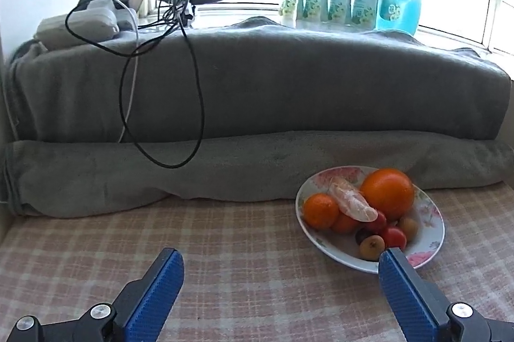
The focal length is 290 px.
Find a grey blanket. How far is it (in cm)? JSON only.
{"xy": [50, 179], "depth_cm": 29.6}
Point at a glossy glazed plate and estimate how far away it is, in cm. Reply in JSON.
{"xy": [433, 228], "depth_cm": 30.5}
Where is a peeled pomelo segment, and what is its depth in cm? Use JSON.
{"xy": [351, 202], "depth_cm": 28.0}
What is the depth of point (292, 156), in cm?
36.0
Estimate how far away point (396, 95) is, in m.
0.377
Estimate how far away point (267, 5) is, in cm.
92.8
